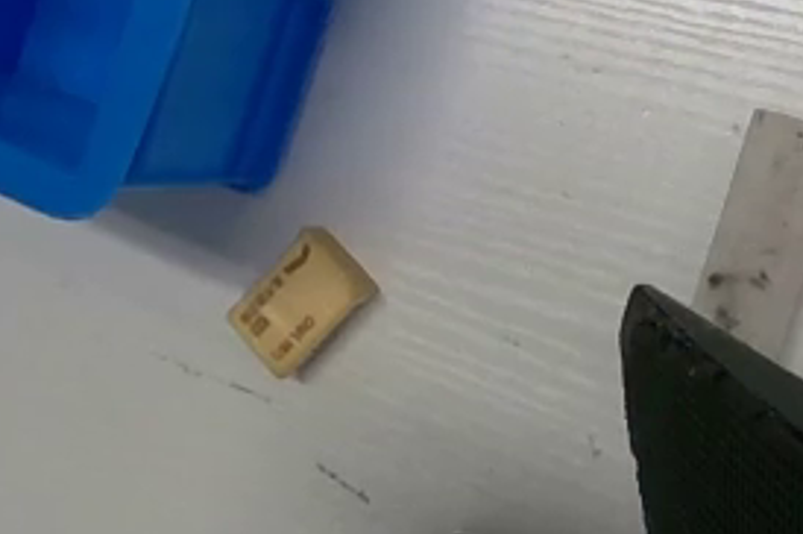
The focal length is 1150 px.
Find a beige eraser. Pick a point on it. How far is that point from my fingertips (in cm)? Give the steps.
Where the fingertips would meet: at (298, 310), depth: about 14.9 cm
Beige eraser: at (297, 309), depth: about 28.6 cm
Forward = object depth - fingertip depth = 28.6 - 14.9 = 13.7 cm
Right of the fingertips: about -0.6 cm
Down from the fingertips: about 1.5 cm
Distance = sqrt(forward^2 + right^2 + down^2) = sqrt(13.7^2 + (-0.6)^2 + 1.5^2) = 13.8 cm
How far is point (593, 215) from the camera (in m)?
0.271
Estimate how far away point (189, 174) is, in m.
0.265
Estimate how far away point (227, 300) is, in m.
0.306
